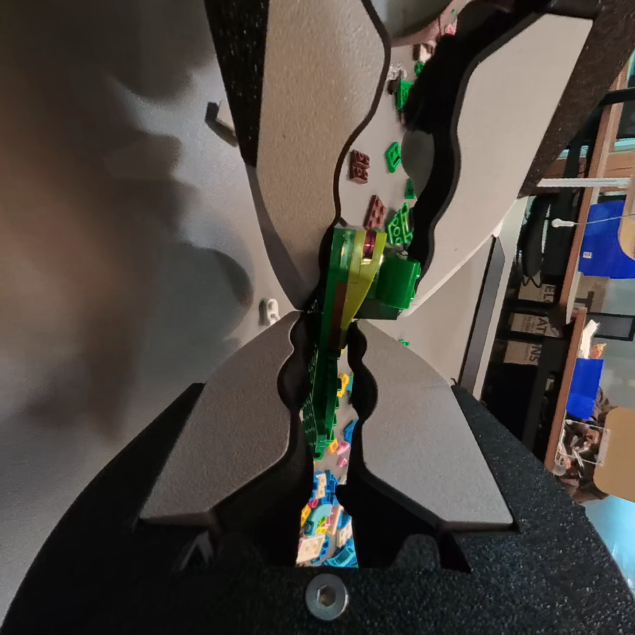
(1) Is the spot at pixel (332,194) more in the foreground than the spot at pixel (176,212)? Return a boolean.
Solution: True
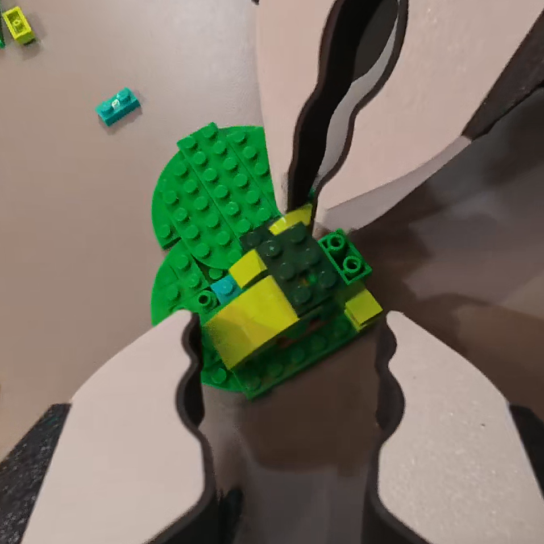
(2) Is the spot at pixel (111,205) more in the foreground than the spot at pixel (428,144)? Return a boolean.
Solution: False
